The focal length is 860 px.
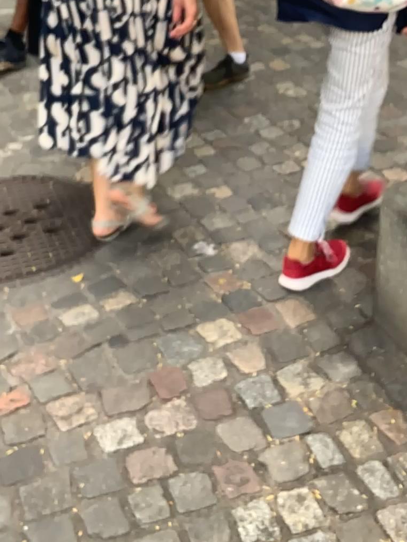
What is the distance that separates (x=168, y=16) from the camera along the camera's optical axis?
2.29m

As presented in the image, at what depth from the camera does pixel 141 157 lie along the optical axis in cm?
249

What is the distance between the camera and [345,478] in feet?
6.18

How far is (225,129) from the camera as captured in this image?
11.1 ft

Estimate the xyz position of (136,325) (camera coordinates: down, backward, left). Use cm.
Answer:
(14, -232, 17)

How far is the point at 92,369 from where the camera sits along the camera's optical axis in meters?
2.18

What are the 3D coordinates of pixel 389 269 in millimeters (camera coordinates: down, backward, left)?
(-3, -2175, -472)

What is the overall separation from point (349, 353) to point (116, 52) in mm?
1012

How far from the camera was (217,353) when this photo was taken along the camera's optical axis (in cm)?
222

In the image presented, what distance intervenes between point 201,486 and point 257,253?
0.90 meters

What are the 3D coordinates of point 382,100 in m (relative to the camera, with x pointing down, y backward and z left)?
(-0.71, -3.56, -0.75)

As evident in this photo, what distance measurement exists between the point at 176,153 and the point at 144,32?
0.94 meters

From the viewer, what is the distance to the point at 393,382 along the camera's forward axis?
6.94ft

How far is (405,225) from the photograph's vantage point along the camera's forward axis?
2079 millimetres

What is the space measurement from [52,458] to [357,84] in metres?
1.14

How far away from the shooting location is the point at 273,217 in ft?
9.09
